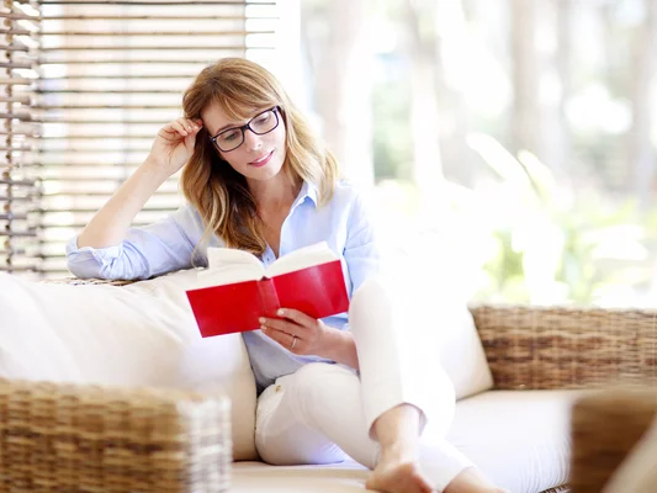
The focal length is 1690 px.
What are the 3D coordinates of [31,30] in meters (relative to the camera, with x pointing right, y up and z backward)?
(-1.04, 0.75, -5.88)

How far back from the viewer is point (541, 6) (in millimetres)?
15620

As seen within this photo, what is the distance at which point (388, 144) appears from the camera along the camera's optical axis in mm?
18749

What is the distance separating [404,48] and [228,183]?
44.0 ft

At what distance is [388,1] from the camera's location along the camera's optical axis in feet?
58.6

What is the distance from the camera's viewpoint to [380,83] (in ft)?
60.1

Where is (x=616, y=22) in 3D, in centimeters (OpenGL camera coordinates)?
(278, 215, -1625)

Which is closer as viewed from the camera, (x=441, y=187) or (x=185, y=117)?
(x=185, y=117)

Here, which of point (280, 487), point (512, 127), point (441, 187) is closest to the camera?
point (280, 487)

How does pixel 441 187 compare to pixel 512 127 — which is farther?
pixel 512 127

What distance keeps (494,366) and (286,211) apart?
989 mm

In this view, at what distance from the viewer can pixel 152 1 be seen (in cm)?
613

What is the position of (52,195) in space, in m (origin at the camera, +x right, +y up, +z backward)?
(-0.96, 0.18, -5.85)

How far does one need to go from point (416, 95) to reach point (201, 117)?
12597 mm

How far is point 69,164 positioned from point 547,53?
10.2 m

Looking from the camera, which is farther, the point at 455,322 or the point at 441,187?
the point at 441,187

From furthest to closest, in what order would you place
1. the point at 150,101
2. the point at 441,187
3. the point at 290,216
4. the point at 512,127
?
1. the point at 512,127
2. the point at 441,187
3. the point at 150,101
4. the point at 290,216

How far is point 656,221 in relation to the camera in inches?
508

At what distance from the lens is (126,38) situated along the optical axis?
30.8 feet

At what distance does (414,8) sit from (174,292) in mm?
13860

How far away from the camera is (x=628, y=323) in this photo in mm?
4899

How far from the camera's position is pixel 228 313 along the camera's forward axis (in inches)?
142

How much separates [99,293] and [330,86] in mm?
6183
